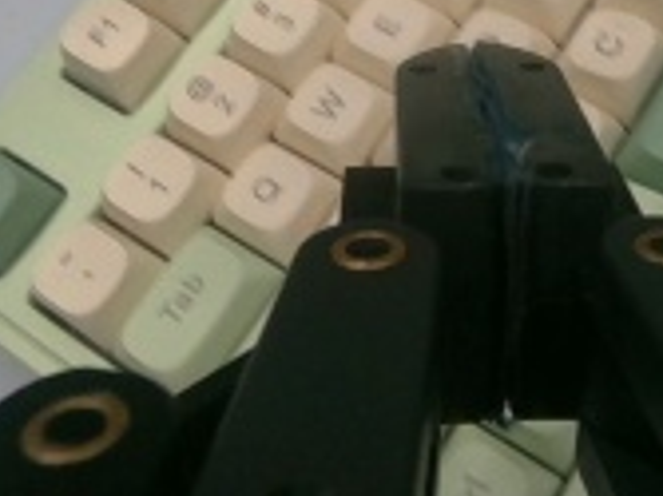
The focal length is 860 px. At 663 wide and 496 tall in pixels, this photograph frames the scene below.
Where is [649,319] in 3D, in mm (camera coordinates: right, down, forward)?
(26, 6, 68)

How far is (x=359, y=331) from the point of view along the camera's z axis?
0.068m

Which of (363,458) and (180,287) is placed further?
(180,287)

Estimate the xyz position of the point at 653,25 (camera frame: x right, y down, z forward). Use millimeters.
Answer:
(56, -39, 144)

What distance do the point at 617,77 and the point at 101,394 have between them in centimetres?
10.5

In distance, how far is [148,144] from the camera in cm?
15.7

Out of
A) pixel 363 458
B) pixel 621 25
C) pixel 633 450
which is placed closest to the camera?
pixel 363 458

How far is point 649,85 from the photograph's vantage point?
14.2 cm

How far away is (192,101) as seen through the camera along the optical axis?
0.516 ft

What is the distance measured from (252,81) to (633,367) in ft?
0.336

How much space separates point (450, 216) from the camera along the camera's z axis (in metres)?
0.084

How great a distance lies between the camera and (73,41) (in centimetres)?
16.6

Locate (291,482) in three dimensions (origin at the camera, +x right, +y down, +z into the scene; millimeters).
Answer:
(-2, 15, 56)

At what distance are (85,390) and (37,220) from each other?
0.103m

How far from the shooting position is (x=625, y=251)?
0.075 m

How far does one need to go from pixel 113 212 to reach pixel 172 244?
1.2cm

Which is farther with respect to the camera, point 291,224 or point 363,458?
point 291,224

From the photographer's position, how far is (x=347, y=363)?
0.065m

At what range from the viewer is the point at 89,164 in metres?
0.167

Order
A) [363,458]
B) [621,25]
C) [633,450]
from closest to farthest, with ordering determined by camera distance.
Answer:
[363,458], [633,450], [621,25]

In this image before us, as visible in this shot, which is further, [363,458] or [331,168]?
[331,168]
